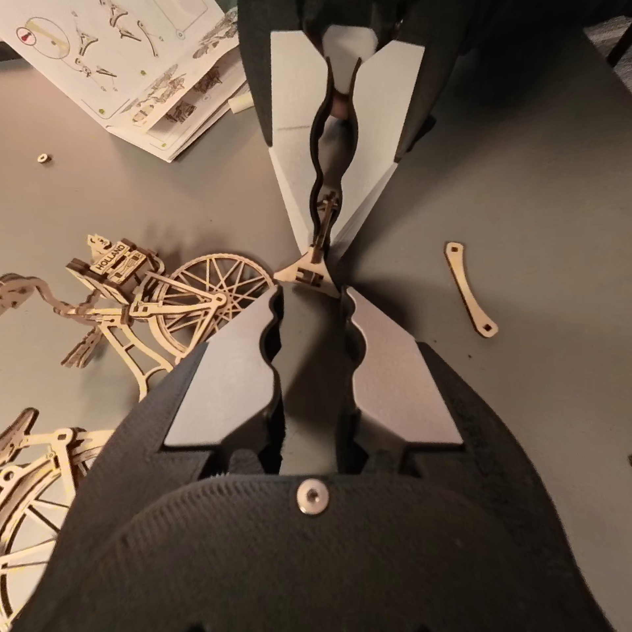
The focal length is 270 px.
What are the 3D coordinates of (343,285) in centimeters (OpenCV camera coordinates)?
(1.5, -1.6, 14.5)

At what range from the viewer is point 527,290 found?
14.2 centimetres

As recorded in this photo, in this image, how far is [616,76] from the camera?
0.578ft

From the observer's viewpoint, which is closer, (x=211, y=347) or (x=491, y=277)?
(x=211, y=347)

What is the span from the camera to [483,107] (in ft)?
0.605

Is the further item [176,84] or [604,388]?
[176,84]

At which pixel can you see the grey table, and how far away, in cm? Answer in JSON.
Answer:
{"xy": [513, 171], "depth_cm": 16.6}

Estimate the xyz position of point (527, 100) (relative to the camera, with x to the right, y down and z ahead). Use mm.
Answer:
(144, -147, 181)

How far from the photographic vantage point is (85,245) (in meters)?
0.194

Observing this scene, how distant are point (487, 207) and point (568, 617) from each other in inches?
6.96

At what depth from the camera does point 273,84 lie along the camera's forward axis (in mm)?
115

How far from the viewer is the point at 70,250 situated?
0.640ft

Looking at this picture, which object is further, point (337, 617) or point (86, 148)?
point (86, 148)

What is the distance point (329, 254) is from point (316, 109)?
0.065m

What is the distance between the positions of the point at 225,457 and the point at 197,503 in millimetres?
14

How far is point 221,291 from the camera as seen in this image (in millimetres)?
154

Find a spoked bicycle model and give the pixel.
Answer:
[177, 301]

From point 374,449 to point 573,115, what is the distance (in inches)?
9.70

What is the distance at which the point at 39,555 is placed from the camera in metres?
0.101
